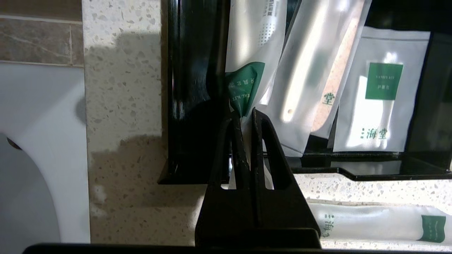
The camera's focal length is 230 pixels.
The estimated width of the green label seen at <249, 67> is 2 cm.
